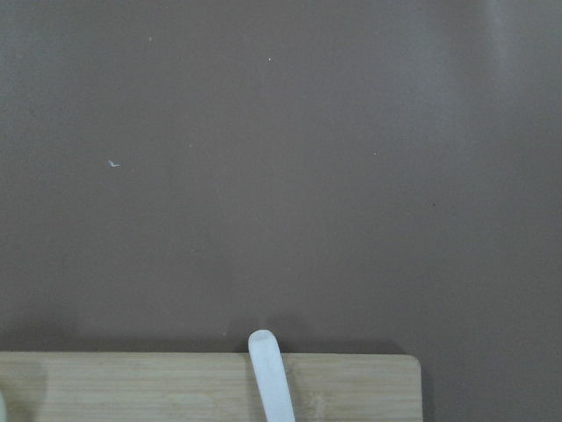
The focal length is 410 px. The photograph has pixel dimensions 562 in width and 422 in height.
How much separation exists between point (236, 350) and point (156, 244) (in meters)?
0.085

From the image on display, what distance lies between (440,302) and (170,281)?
0.178 metres

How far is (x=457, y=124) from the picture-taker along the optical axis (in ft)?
0.971

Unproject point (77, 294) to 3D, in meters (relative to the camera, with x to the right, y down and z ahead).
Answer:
(-0.129, 0.051, 0.258)

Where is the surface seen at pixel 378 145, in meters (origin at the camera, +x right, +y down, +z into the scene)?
(0.069, -0.048, 0.289)

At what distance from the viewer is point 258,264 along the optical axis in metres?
0.269

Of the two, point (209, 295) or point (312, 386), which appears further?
point (209, 295)

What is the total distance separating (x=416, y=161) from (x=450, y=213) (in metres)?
0.043

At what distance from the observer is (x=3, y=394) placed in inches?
9.01

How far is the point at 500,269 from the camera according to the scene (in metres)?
0.279

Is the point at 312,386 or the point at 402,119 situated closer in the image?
the point at 312,386

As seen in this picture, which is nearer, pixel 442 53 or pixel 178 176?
pixel 178 176

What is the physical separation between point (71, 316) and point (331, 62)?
0.246 metres

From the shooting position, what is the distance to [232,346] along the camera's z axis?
25.8 cm

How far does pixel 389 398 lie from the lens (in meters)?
0.242

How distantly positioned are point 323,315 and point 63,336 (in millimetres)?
163

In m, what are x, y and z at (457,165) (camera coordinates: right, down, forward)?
(0.125, -0.034, 0.290)

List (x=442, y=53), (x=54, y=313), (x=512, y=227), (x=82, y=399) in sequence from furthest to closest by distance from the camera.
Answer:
(x=442, y=53) → (x=512, y=227) → (x=54, y=313) → (x=82, y=399)

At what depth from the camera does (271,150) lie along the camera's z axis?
0.284 m

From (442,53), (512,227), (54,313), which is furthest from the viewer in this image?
(442,53)

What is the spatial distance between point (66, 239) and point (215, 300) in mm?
104

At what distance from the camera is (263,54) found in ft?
0.973

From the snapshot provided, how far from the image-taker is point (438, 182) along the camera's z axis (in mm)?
287
